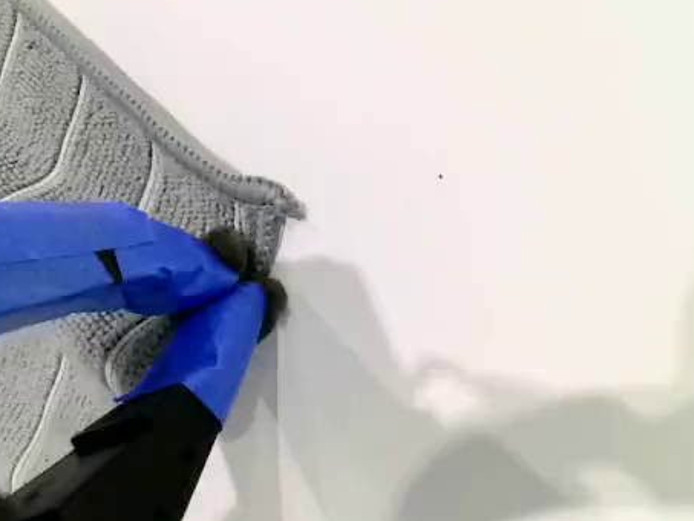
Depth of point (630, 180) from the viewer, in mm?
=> 109 mm
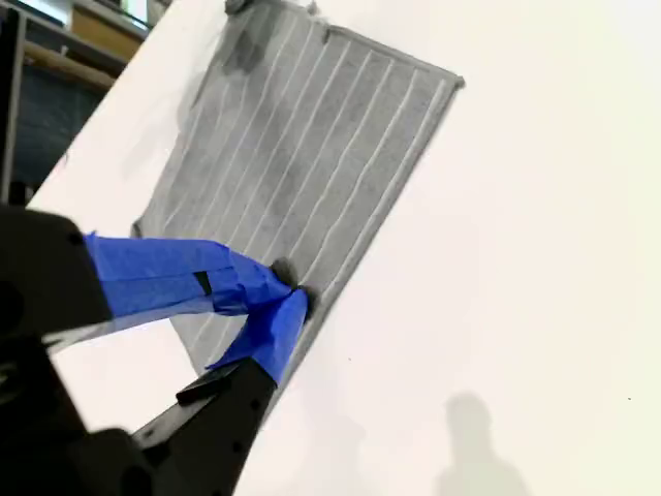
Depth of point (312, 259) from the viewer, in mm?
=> 319 mm
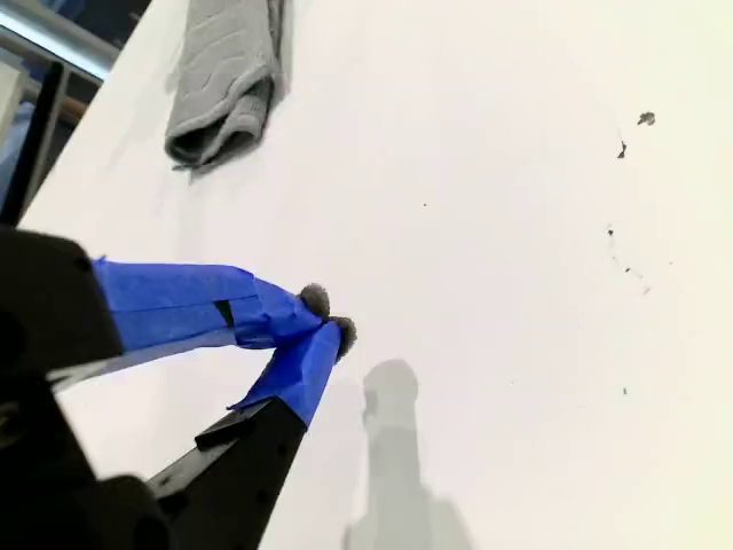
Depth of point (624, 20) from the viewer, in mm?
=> 139 mm
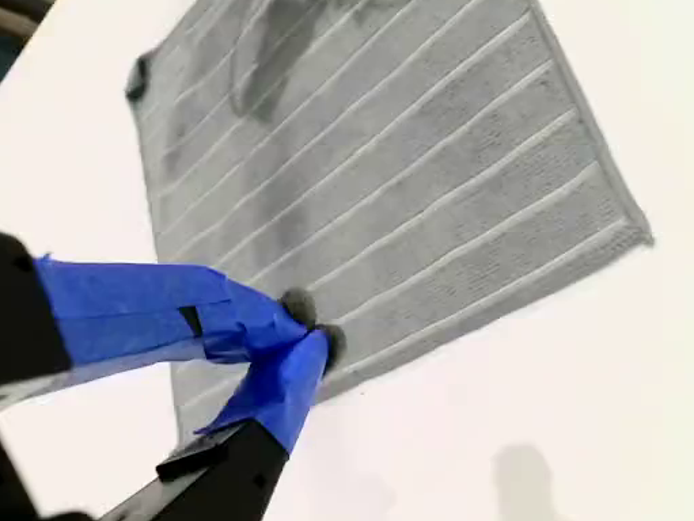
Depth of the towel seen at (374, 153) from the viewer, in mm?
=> 302 mm
